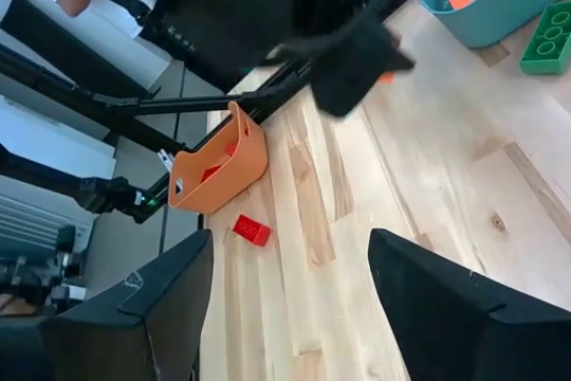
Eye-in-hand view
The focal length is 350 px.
The gripper is, relative to the teal bin at (481, 22) in this image, on the left.
For horizontal centring in the image, the green block at (551, 47) has to move to the left.
